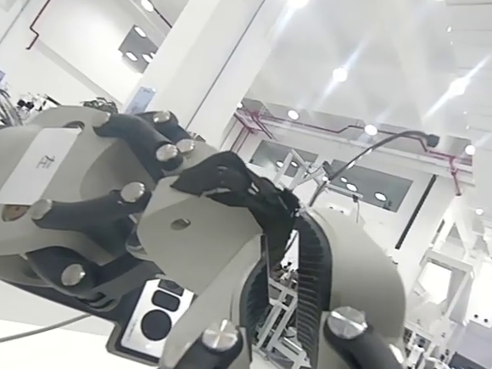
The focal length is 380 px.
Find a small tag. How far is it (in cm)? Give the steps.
Location: (27, 183)
Edges: (13, 205), (63, 129)
Apparent size = √((63 − 13)² + (205 − 129)²) = 91 px
Physical size ≈ 3.6 cm
Depth = focal length × physical size / apparent size = 380 × 3.6 / 91 = 15.0 cm
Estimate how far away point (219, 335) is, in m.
0.086
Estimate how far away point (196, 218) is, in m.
0.121
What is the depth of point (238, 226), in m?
0.126
